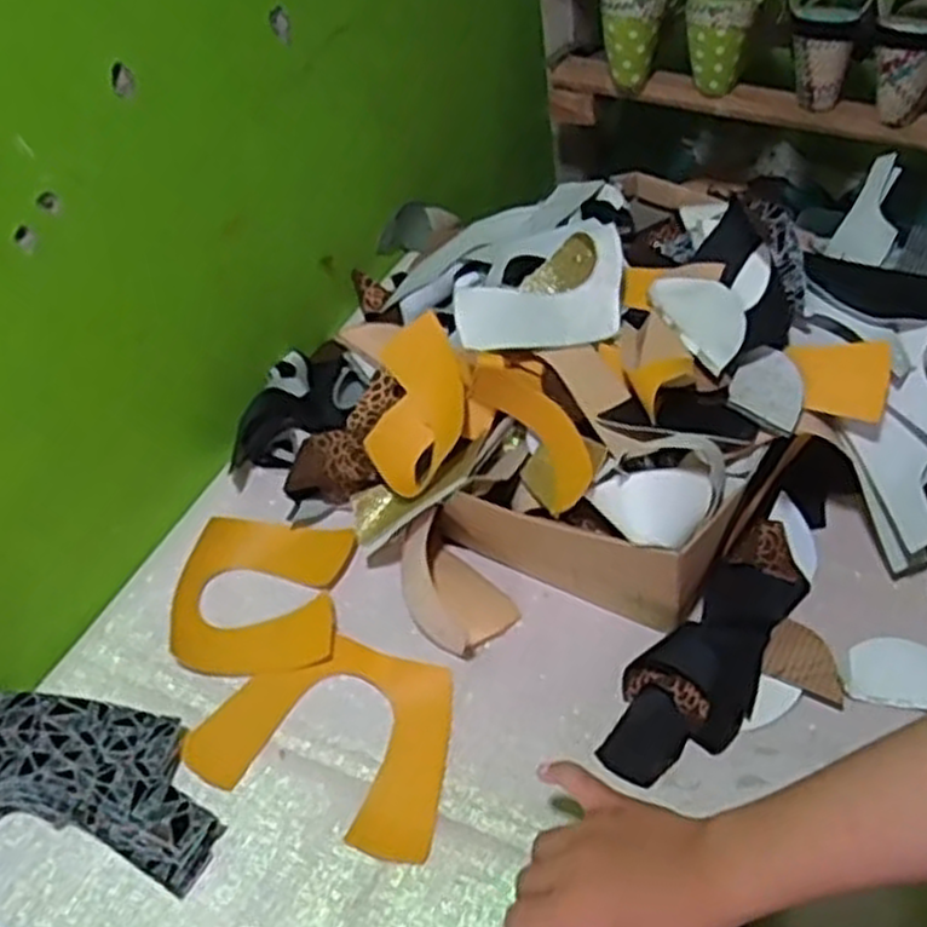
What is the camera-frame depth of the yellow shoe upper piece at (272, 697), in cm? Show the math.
Opposite edges: (185, 737), (437, 816)
Real span across the line of sight ≈ 17.1 cm
Span in pixels = sqrt((437 - 185)^2 + (816 - 737)^2) = 264 px
Focal length ≈ 940 px
Distance = focal length * real span / span in pixels = 940 * 17.1 / 264 = 60.9 cm
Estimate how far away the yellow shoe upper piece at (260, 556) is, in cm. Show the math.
Opposite edges: (170, 610), (334, 610)
Real span across the line of sight ≈ 11.7 cm
Span in pixels = 334 - 170 = 164 px
Distance = focal length * real span / span in pixels = 940 * 11.7 / 164 = 67.1 cm
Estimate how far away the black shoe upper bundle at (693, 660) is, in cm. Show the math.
Opposite edges: (800, 570), (615, 775)
Real span across the line of sight ≈ 18.5 cm
Span in pixels = sqrt((800 - 615)^2 + (775 - 570)^2) = 276 px
Distance = focal length * real span / span in pixels = 940 * 18.5 / 276 = 63.0 cm
